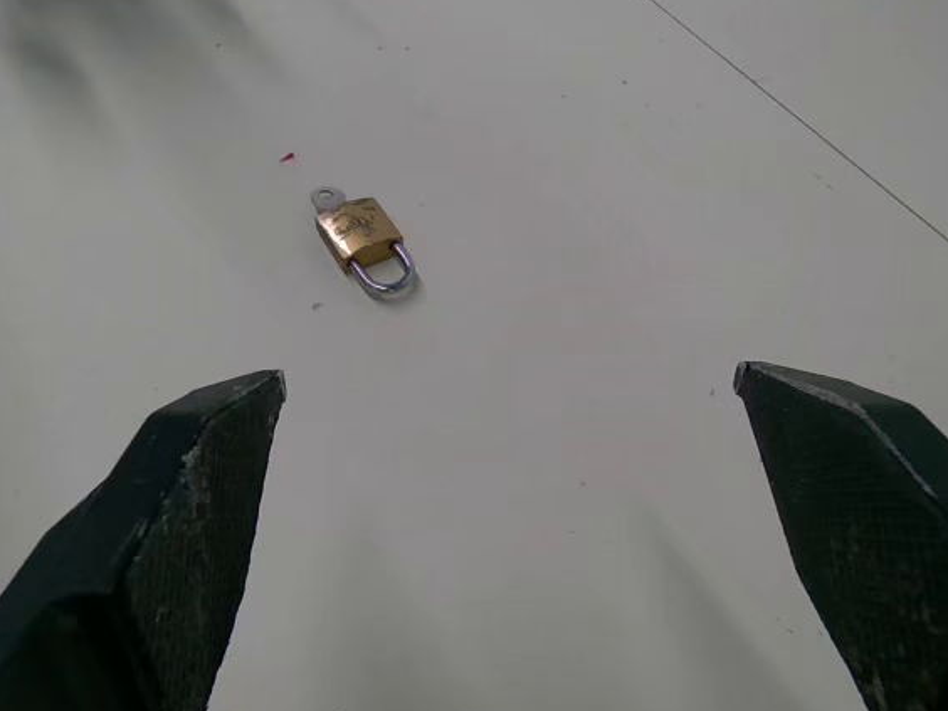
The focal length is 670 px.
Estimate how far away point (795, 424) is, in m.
0.087
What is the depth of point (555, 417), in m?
0.194
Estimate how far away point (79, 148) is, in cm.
25.4
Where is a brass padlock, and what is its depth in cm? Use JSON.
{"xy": [358, 231], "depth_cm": 22.6}
